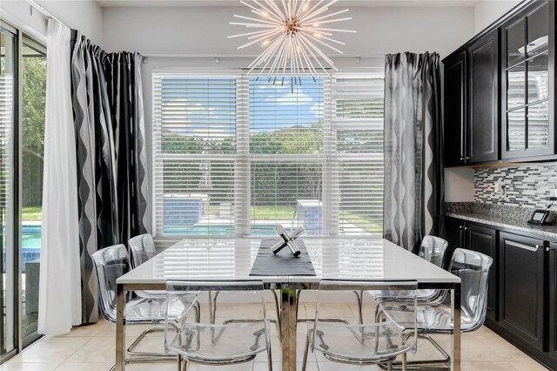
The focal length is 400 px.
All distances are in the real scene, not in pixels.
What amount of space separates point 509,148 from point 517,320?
127 centimetres

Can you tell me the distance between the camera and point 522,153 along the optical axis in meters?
2.90

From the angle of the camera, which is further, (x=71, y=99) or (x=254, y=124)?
(x=254, y=124)

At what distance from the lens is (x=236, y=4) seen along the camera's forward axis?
4059 mm

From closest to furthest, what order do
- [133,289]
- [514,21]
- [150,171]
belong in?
[133,289]
[514,21]
[150,171]

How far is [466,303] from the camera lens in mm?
2289

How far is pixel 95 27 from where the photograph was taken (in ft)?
13.0

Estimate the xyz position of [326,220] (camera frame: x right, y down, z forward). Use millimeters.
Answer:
(502, 366, 4180)

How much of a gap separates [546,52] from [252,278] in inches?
93.7

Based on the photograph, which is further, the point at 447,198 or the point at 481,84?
the point at 447,198

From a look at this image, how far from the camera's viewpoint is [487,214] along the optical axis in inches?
150

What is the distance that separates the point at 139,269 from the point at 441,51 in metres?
3.60

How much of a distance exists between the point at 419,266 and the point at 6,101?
9.60 feet

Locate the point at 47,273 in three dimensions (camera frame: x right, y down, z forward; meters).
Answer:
(-1.76, 0.67, 3.07)

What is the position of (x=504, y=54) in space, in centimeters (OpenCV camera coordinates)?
(175, -101, 312)

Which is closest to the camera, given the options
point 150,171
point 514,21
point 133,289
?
point 133,289

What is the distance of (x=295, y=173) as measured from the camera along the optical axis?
13.7 ft

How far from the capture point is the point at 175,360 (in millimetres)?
2734

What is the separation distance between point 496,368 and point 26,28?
403cm

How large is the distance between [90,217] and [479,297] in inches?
118

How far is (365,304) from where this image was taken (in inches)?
76.2

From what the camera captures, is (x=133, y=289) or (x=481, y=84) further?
(x=481, y=84)

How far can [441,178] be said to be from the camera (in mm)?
3957
